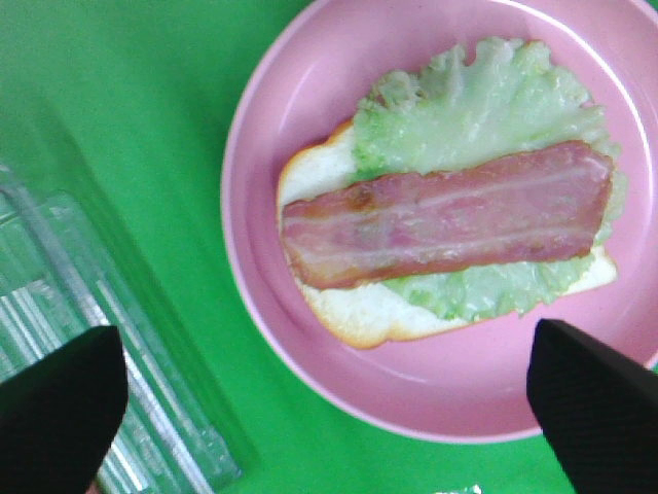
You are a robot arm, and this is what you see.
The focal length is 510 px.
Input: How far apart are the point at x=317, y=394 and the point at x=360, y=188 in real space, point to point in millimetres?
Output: Straight line: 116 mm.
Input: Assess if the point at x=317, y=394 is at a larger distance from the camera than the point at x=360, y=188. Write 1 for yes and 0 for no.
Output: 1
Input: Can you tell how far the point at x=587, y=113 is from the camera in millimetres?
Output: It's roughly 208 mm from the lens.
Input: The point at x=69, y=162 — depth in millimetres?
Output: It's about 243 mm away.
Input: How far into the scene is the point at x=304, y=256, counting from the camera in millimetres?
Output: Maybe 221 mm.
